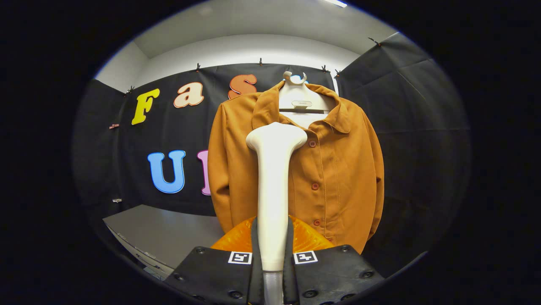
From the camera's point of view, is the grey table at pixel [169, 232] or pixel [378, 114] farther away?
Pixel [378, 114]

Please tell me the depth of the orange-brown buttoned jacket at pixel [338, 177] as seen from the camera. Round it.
10 inches

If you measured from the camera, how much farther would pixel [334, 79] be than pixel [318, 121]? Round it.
30 inches

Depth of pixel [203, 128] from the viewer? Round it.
30 inches

